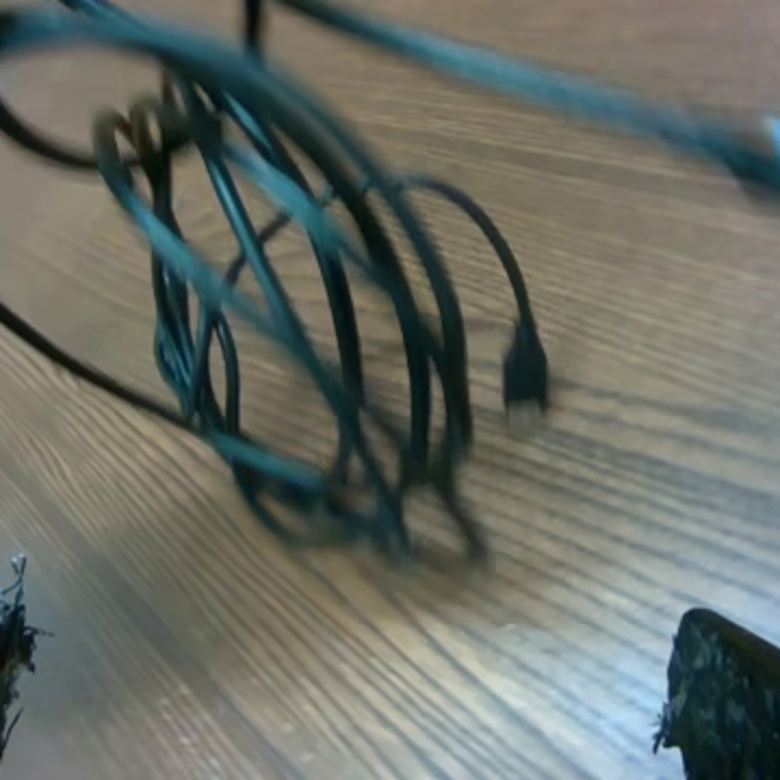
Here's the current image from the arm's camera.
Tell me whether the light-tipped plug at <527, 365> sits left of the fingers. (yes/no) No
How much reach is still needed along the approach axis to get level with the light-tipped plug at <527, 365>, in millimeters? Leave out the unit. 200
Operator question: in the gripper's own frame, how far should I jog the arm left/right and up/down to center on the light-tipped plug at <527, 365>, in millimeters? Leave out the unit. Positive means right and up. 72, -43
